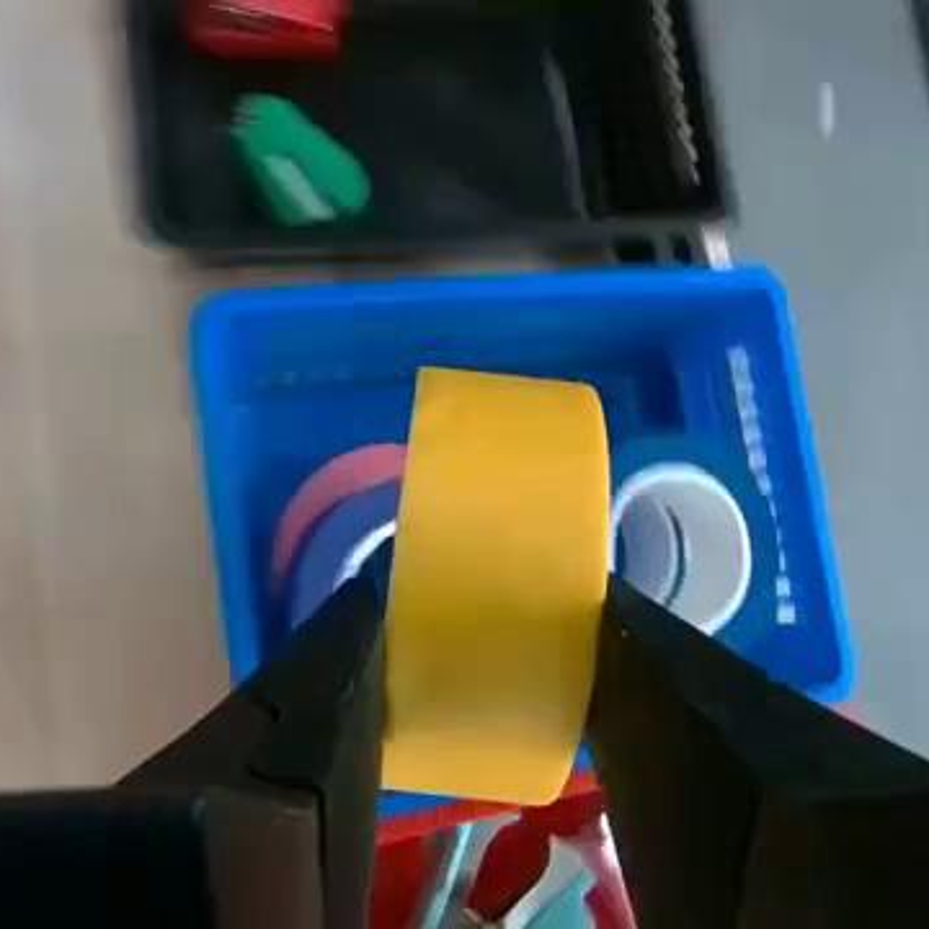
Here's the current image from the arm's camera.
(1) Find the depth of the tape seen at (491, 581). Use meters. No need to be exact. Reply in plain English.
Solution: The distance from the camera to the tape seen at (491, 581) is 0.09 m.
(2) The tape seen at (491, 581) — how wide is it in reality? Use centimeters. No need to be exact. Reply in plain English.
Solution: Measured across, the tape seen at (491, 581) comes to 2 cm.
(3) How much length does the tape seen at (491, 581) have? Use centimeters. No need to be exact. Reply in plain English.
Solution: Lengthwise, the tape seen at (491, 581) comes in at around 5 cm.
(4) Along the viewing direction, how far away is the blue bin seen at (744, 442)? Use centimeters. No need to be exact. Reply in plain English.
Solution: The depth of the blue bin seen at (744, 442) is 23 cm.
